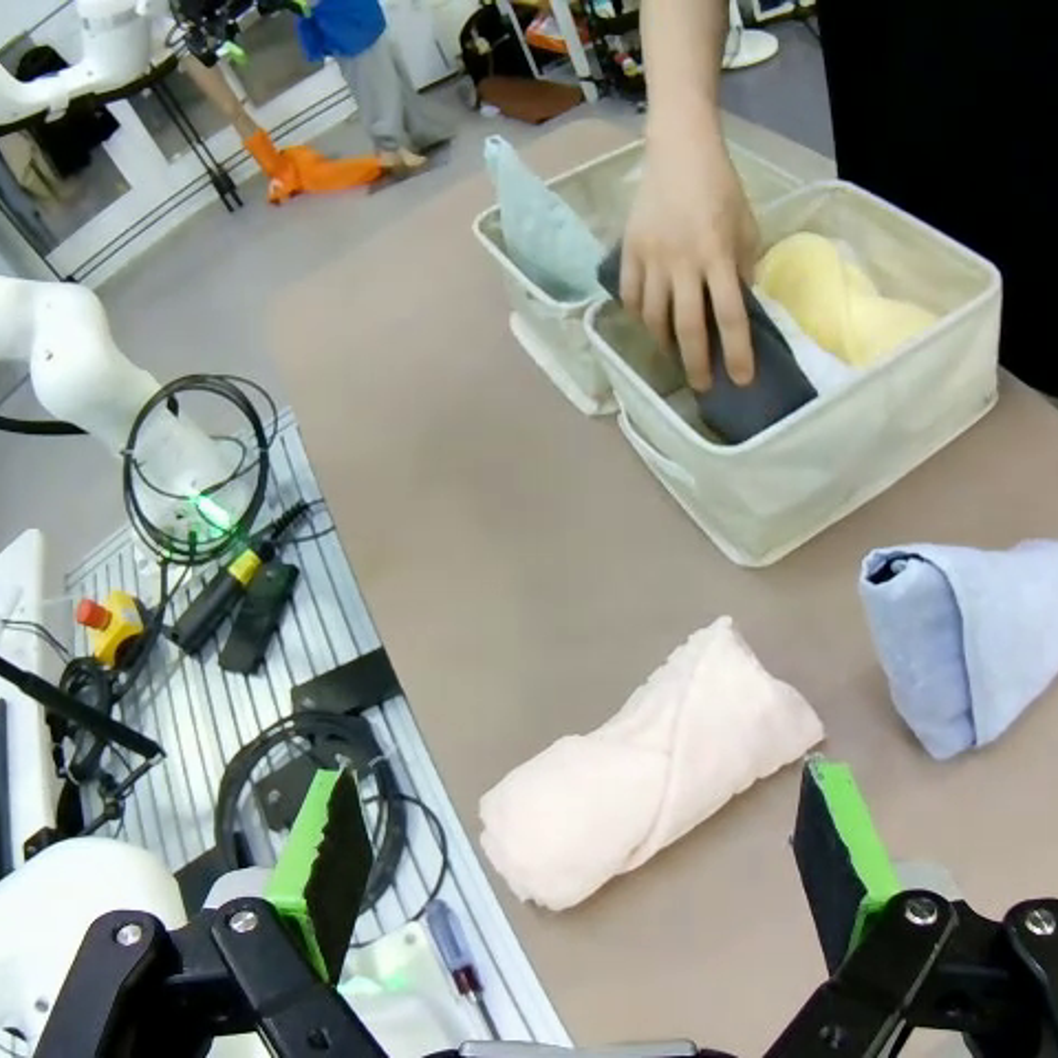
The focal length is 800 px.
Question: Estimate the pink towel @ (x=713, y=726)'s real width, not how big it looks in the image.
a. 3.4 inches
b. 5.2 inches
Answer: a

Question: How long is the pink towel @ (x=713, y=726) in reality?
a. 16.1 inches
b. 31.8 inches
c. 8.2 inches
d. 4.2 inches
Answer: c

